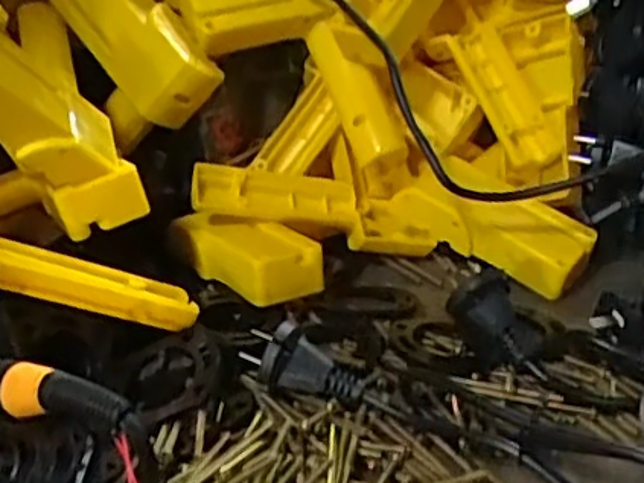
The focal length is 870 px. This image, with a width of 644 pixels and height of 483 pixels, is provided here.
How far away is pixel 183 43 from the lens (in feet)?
1.585

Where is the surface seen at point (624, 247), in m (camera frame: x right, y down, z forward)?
(0.176, 0.004, 0.498)

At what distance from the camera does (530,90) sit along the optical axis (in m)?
0.517

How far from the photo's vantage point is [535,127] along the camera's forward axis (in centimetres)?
50.6

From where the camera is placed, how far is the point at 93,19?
49.3cm

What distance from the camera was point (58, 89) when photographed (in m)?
0.430

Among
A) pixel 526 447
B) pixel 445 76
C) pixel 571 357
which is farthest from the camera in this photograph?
pixel 445 76

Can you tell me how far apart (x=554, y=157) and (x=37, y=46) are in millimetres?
299

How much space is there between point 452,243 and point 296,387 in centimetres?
15.4

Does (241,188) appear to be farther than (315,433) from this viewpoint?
Yes

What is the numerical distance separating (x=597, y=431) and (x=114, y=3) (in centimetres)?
33.8

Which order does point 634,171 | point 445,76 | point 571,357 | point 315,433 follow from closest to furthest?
point 315,433, point 571,357, point 634,171, point 445,76

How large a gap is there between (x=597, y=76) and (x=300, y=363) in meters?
0.232

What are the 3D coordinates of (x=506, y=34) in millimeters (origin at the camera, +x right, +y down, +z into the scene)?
(111, -125, 519)

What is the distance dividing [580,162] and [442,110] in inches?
3.67

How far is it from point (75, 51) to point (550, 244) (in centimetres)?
29.1

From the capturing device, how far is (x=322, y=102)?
1.753ft

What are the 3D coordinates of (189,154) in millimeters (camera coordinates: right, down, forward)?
(-80, -53, 529)

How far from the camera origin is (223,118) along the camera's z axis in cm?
53.1

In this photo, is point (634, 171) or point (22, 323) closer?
point (22, 323)

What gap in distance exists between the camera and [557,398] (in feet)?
1.285

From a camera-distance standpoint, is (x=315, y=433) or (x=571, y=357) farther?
(x=571, y=357)

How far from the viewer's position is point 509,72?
1.701 ft
